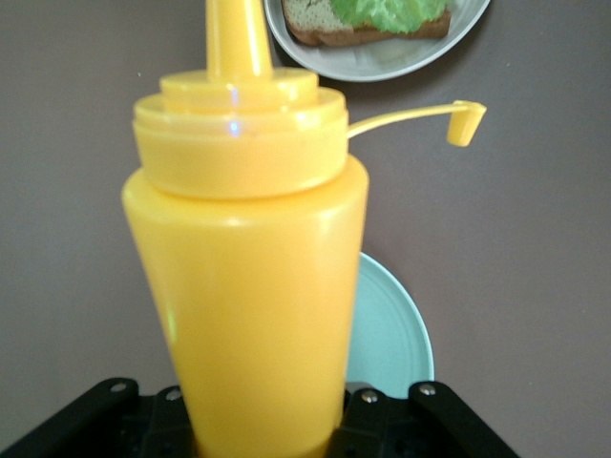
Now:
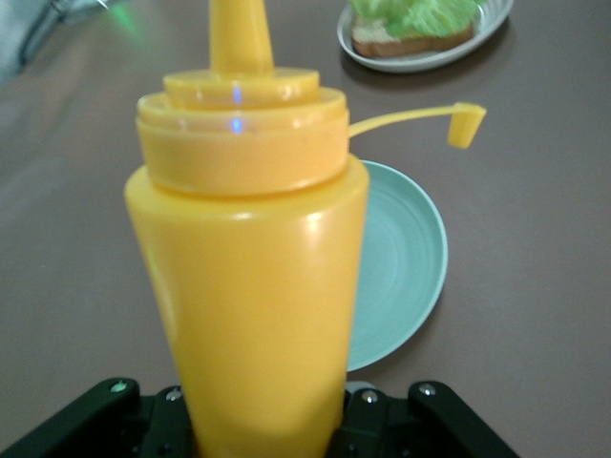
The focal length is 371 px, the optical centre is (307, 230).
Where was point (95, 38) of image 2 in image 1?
out of view
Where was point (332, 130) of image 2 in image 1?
moved
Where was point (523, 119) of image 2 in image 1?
[506, 162]
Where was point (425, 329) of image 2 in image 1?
hidden
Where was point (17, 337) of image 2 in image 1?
out of view
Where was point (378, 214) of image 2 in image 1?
hidden
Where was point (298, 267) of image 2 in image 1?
moved
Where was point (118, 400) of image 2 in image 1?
on the gripper
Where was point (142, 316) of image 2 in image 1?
hidden
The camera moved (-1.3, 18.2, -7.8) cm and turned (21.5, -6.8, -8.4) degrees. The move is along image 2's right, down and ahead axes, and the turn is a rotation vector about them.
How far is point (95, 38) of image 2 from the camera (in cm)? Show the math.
Same point in image 1: out of view, so can't triangulate
Depth by eye ≈ 78.1 cm
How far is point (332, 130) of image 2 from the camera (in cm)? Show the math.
Same point in image 1: it moved, so can't triangulate
Depth by eye ≈ 6.4 cm
